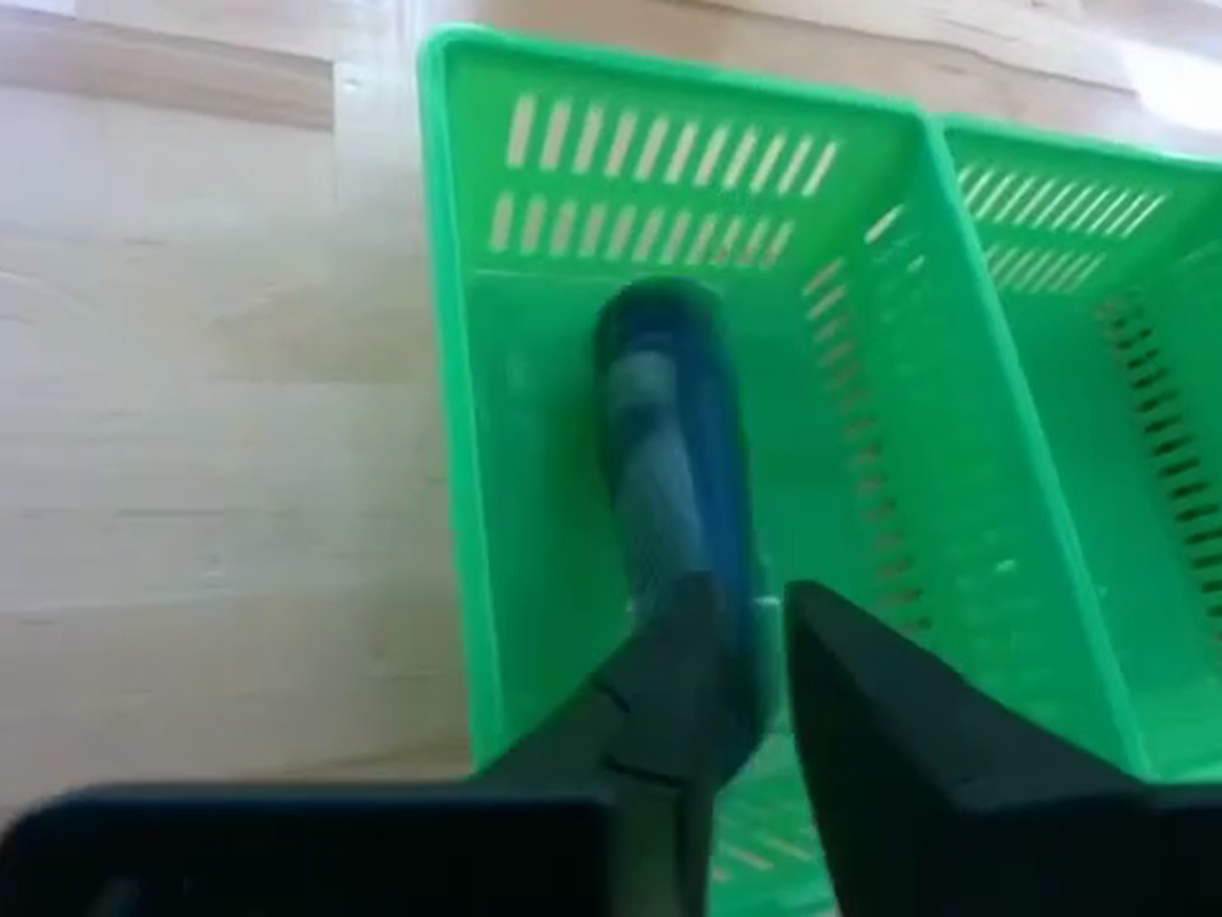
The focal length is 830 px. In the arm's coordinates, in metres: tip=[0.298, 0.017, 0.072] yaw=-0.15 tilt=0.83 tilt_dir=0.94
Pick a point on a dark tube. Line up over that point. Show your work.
Dark tube: pixel (678, 485)
Spot straight below the gripper: (564, 674)
Offset right in the picture ≈ 0.003 m
Offset up in the picture ≈ 0.027 m
Picture right, in the arm's axes = (cos(yaw), sin(yaw)) = (cos(-0.15), sin(-0.15)) = (0.989, -0.149)
Picture up, in the arm's axes = (-sin(yaw), cos(yaw)) = (0.149, 0.989)
Move = offset right × picture right + offset up × picture up = 0.003 × (0.989, -0.149) + 0.027 × (0.149, 0.989) = (0.007, 0.026) m
Target = tip + move = (0.298, 0.017) + (0.007, 0.026) = (0.305, 0.043) m
Distance to move = √(0.007² + 0.026²) = 0.027 m
Already lined up (within 0.02 m)? 0.027 ≥ 0.02, so no
